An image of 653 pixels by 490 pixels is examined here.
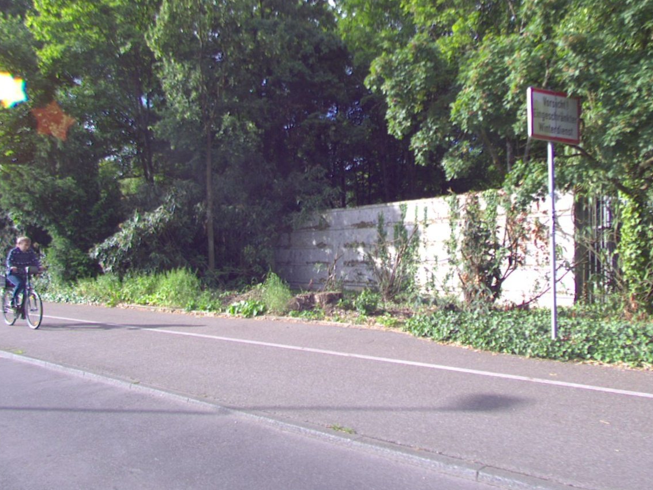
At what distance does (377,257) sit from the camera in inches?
655

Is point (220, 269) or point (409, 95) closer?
point (409, 95)

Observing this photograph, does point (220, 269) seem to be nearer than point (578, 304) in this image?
No

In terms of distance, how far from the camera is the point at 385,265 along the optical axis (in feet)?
46.4

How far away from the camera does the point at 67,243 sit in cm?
1741

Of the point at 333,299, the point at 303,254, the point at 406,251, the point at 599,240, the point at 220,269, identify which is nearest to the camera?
the point at 333,299

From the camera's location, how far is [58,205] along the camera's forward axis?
55.7 ft

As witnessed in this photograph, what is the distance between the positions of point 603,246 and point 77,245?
13.9 meters

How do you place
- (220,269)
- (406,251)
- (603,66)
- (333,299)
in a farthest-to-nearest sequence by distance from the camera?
(220,269), (406,251), (333,299), (603,66)

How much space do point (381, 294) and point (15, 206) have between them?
14.6 m

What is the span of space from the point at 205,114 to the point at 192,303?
12.4 m

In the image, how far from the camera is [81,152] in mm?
17589

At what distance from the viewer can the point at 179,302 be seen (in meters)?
10.9

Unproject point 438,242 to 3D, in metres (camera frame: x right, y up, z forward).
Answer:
(2.89, 0.08, 14.91)

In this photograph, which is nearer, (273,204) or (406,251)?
(406,251)

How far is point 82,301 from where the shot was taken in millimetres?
11302

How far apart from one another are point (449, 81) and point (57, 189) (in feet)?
43.0

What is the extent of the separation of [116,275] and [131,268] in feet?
1.29

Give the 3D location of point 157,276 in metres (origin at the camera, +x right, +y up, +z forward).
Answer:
(-4.19, -0.75, 14.16)

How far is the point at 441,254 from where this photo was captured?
14841 mm

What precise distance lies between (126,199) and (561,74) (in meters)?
13.5

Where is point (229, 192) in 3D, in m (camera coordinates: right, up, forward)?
(-3.19, 1.68, 18.91)

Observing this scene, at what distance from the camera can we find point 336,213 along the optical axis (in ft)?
59.8
